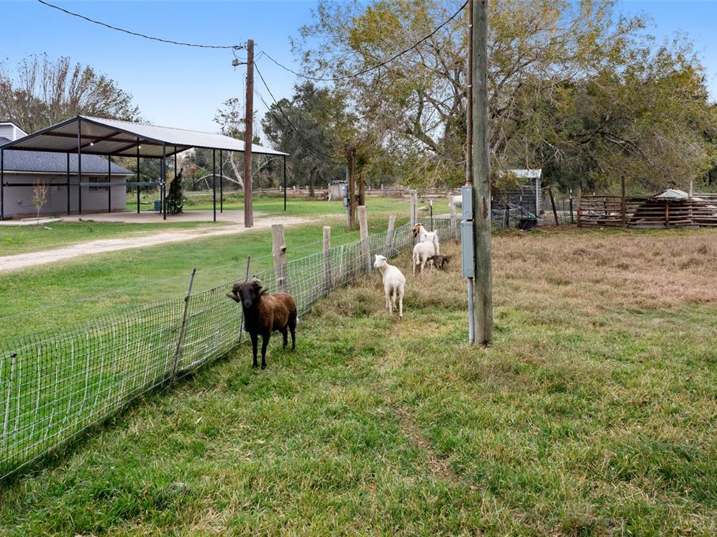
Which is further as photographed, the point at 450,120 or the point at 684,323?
the point at 450,120

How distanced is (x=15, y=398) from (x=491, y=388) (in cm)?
406

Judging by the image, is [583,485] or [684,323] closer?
[583,485]

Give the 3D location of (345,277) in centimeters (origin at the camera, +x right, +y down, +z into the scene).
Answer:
(-23, 17, 1144)

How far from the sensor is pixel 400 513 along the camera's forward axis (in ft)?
12.1

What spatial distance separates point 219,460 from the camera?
14.5 feet

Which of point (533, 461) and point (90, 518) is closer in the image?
point (90, 518)

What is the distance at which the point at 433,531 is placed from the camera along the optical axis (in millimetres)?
3545

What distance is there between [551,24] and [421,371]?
18706 mm

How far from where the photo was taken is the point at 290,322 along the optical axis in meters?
7.41

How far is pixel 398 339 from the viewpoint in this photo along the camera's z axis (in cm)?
787

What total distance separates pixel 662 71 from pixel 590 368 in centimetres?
2121

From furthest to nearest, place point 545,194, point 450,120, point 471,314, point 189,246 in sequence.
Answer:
point 545,194, point 450,120, point 189,246, point 471,314

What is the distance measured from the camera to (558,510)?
145 inches

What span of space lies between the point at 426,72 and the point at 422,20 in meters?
1.79

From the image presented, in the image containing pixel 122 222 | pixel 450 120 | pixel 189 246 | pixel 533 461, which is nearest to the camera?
pixel 533 461

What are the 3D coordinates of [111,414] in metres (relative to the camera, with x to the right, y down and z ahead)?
(-1.97, 1.17, 5.18)

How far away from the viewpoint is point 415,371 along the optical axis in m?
6.40

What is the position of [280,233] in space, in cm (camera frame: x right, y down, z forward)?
(-101, -45, 840)

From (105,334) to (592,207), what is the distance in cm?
2552

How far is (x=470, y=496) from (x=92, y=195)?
122 feet

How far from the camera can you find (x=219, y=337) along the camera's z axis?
23.7 feet

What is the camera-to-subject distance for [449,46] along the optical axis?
2243cm
